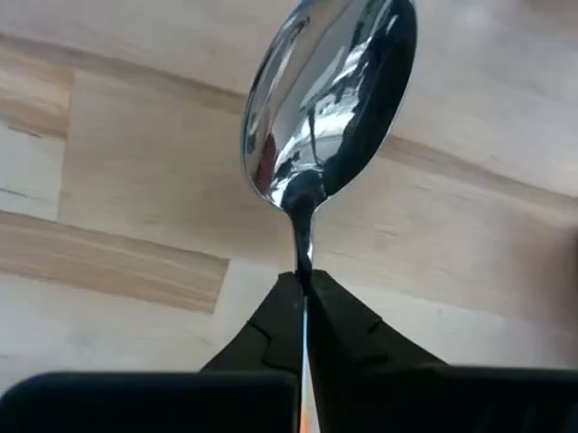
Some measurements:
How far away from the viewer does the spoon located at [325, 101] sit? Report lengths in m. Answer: I'd say 0.096 meters.
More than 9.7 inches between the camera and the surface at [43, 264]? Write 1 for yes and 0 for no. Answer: 0
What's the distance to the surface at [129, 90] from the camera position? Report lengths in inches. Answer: Roughly 3.9 inches from the viewpoint.
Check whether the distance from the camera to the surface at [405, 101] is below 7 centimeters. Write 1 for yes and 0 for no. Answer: 0
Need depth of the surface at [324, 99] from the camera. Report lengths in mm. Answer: 96 millimeters from the camera.
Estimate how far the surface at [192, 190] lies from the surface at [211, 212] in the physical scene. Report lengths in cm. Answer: I get 0.9 centimeters.
